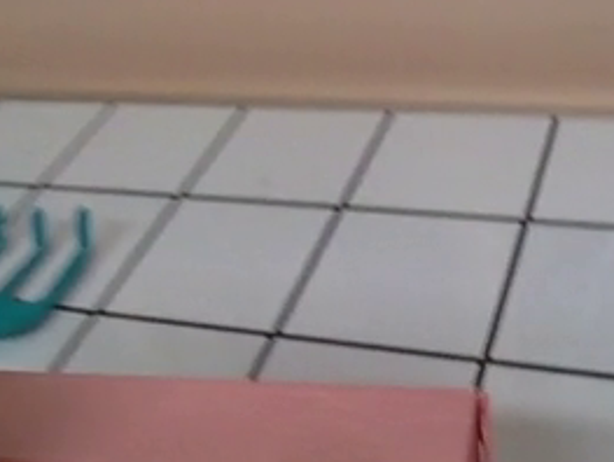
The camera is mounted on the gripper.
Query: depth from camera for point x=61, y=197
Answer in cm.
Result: About 56 cm
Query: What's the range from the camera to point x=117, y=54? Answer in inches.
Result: About 27 in
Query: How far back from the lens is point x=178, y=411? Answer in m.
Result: About 0.24 m
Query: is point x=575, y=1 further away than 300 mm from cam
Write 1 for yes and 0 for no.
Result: 1
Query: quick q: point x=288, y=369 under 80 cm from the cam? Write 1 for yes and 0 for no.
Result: 1
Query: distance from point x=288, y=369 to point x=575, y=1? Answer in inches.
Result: About 11 in
